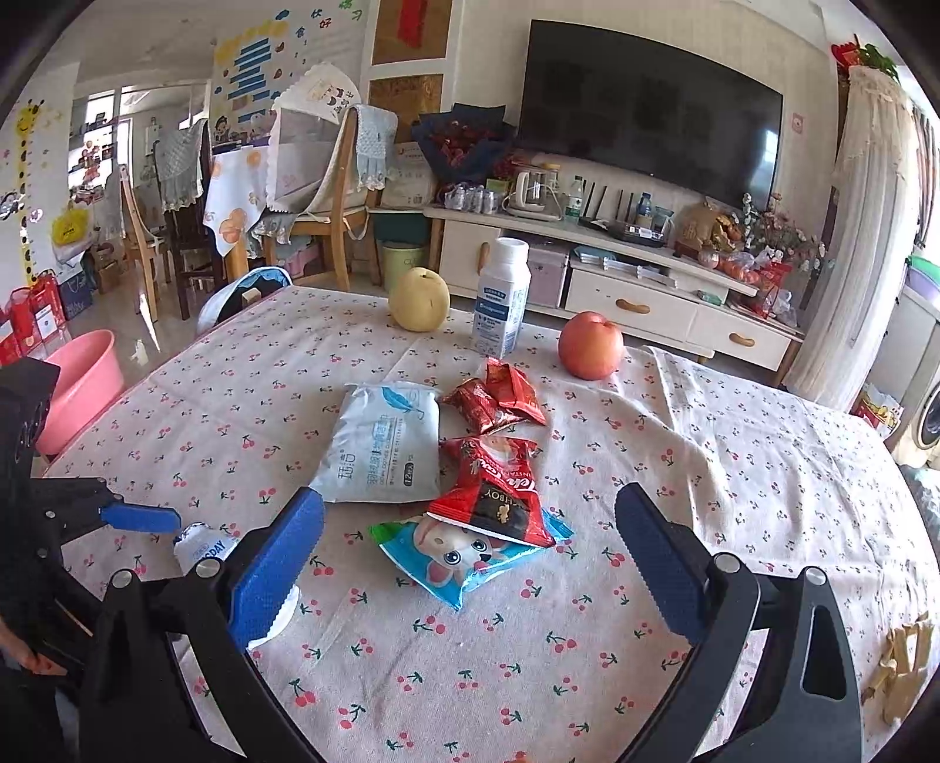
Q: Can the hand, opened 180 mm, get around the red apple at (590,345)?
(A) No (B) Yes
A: (B)
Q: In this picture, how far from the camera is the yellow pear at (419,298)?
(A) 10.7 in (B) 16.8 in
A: (B)
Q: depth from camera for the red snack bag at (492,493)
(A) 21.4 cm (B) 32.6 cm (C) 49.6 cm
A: (A)
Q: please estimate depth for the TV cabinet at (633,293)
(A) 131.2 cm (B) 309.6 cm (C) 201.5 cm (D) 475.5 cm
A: (A)
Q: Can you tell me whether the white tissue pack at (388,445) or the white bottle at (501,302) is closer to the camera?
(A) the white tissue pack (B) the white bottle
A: (A)
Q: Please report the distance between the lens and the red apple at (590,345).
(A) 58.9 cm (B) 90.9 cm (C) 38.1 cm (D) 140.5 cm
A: (C)
